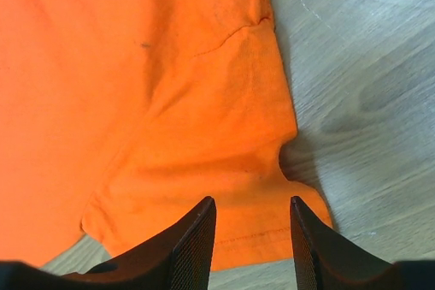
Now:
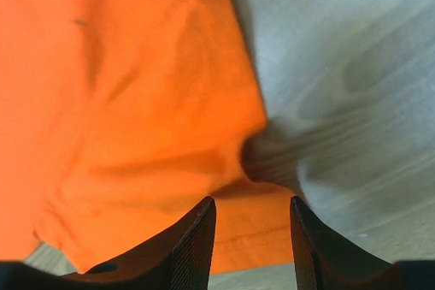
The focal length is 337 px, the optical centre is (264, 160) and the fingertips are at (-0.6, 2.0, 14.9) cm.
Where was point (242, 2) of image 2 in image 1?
[280, 36]
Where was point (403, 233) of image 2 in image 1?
[407, 231]
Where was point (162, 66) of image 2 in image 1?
[213, 83]
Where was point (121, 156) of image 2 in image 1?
[168, 159]
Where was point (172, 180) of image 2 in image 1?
[212, 180]
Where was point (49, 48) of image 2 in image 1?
[115, 66]
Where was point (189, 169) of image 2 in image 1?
[228, 170]
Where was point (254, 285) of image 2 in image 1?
[275, 278]
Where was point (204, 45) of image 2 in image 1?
[251, 67]
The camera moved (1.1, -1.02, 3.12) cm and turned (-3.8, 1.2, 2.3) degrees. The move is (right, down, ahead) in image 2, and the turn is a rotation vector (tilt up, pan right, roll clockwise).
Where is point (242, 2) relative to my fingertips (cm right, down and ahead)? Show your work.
In image 1: (280, 36)
Lens distortion: small
Corrected for the turn = (280, 36) rotated by (3.8, -1.2, -2.3) degrees = (268, 10)
Disparity in x = 268 - 242 = 26 px
Pixels from centre = 268 - 264 = 4 px
Depth = (focal length × move right - pixels from centre × move ahead) / disparity = (337 × 1.1 - 4 × 3.12) / 26 = (370.7 - 12.48) / 26 = 358.22 / 26 = 13.8 cm
Right of the camera = (x - centre x) × depth / focal length = (242 - 264) × 13.8 / 337 = -0.9 cm
Down from the camera = (y - centre y) × depth / focal length = (2 - 160) × 13.8 / 337 = -6.5 cm
From the fingertips = (right, down, depth) - fingertips = (-0.9, -6.5, 13.8) - (-0.6, 2.0, 14.9) = (-0.3, -8.5, -1.1) cm
Between the fingers? no
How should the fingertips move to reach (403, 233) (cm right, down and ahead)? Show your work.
In image 1: (407, 231)
Lens distortion: small
Corrected for the turn = (407, 231) rotated by (3.8, -1.2, -2.3) degrees = (399, 202)
Disparity in y = 202 - 233 = -31 px
Pixels from centre = 202 - 160 = 42 px
Depth = (focal length × move down - pixels from centre × move ahead) / disparity = (337 × (-1.02) - 42 × 3.12) / (-31) = (-343.74 - 131.04) / (-31) = -474.78 / (-31) = 15.3 cm
Right of the camera = (x - centre x) × depth / focal length = (403 - 264) × 15.3 / 337 = 6.3 cm
Down from the camera = (y - centre y) × depth / focal length = (233 - 160) × 15.3 / 337 = 3.3 cm
From the fingertips = (right, down, depth) - fingertips = (6.3, 3.3, 15.3) - (-0.6, 2.0, 14.9) = (6.9, 1.3, 0.4) cm
Between the fingers? no
